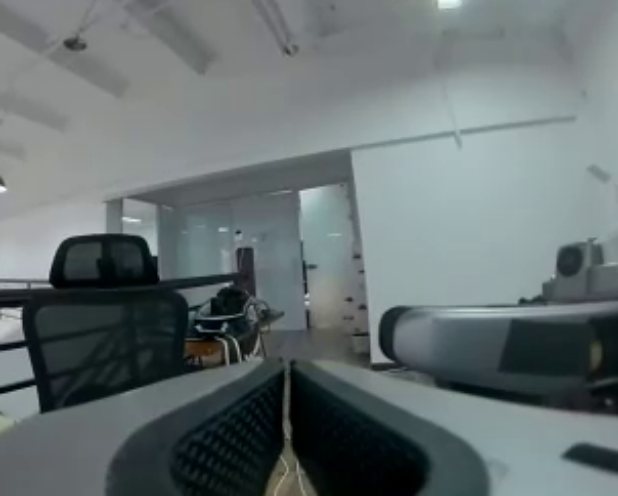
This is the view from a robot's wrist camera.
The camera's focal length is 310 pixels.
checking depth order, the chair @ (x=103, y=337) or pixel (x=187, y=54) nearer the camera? chair @ (x=103, y=337)
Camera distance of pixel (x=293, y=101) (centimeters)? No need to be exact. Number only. 296
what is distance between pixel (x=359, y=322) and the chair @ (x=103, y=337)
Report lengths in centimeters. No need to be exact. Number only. 339
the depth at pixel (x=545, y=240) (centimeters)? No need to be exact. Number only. 246
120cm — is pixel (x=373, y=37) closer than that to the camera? Nope
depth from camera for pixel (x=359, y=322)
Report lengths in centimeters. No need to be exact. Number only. 391
